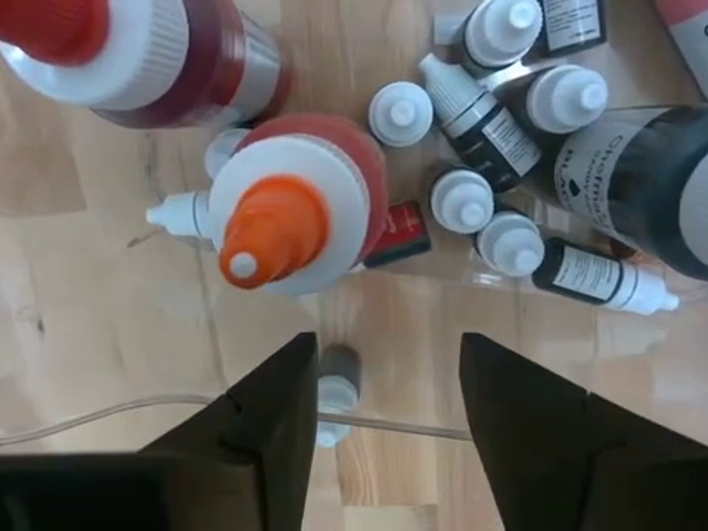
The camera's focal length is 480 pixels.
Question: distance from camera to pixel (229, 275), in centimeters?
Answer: 6

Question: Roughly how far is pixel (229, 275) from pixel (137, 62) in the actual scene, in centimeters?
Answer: 4

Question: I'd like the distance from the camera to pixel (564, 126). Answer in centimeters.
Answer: 13

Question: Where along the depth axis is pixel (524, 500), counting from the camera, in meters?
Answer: 0.08

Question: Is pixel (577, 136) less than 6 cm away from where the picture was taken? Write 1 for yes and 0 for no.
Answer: 0

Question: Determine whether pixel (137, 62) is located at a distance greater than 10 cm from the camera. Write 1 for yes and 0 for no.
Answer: 0

